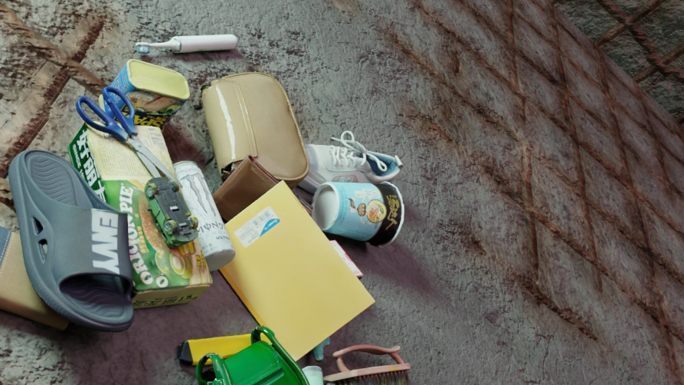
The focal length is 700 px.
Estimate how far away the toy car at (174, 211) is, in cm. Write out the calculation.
Edges: (152, 178), (186, 243)
Physical size parallel to the image plane ≈ 8.9 cm
Size in pixels = √((186 − 152)² + (243 − 178)²) = 73 px
Distance from the camera = focal length × physical size / size in pixels = 700 × 8.9 / 73 = 85.3 cm
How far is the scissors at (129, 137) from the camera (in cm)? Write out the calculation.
Edges: (76, 103), (178, 184)
Physical size parallel to the image plane ≈ 16.7 cm
Size in pixels = √((178 − 76)² + (184 − 103)²) = 130 px
Distance from the camera = focal length × physical size / size in pixels = 700 × 16.7 / 130 = 89.9 cm
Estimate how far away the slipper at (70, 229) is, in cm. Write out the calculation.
Edges: (60, 156), (92, 329)
Physical size parallel to the image plane ≈ 19.5 cm
Size in pixels = √((92 − 60)² + (329 − 156)²) = 176 px
Distance from the camera = focal length × physical size / size in pixels = 700 × 19.5 / 176 = 77.6 cm
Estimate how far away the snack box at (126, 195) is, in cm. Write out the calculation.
Edges: (84, 125), (150, 308)
Physical size parallel to the image plane ≈ 24.4 cm
Size in pixels = √((150 − 84)² + (308 − 125)²) = 195 px
Distance from the camera = focal length × physical size / size in pixels = 700 × 24.4 / 195 = 87.6 cm
